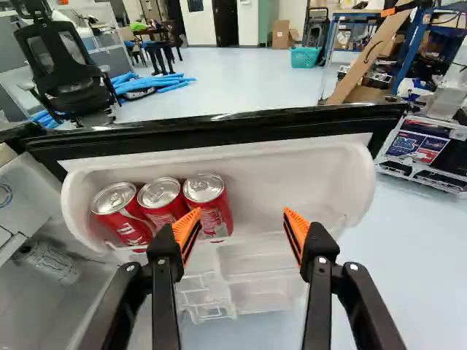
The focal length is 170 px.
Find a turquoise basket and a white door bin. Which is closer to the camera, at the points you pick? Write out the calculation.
Turquoise basket: pixel (304, 56), depth ≈ 333.1 cm
White door bin: pixel (307, 176), depth ≈ 26.3 cm
Comparison: 26.3 < 333.1
Answer: white door bin
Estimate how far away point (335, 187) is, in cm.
26.4
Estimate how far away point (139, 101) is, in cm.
257.4
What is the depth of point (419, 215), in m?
1.013
